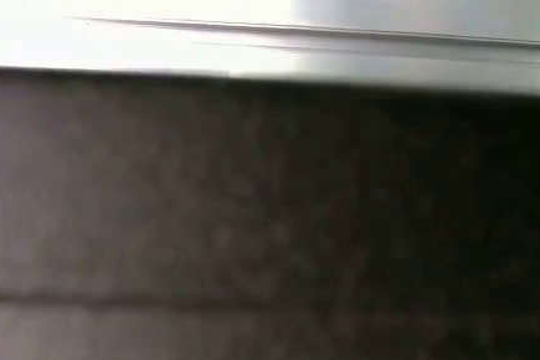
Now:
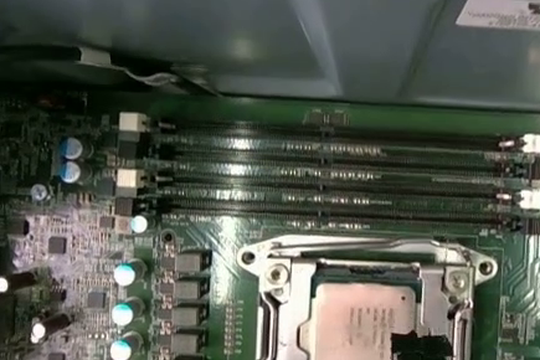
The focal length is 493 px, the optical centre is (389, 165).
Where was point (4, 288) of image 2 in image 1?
out of view
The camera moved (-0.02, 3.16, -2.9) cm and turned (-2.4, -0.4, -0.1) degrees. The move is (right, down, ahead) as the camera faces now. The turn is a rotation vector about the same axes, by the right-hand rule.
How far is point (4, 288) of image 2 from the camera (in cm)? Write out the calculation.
Same point in image 1: out of view, so can't triangulate
Estimated depth ≈ 17.8 cm
